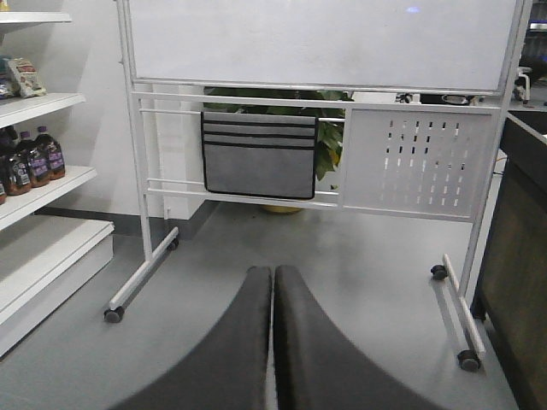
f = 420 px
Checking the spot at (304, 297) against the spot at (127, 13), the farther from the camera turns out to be the spot at (127, 13).
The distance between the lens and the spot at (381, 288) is 5.6 feet.
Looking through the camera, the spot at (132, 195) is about 6.6 feet away.
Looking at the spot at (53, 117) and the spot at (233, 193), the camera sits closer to the spot at (233, 193).
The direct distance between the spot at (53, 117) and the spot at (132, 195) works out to 1.6 feet.
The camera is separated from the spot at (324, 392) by 0.2 feet.
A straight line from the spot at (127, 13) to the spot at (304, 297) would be 4.8 feet long.
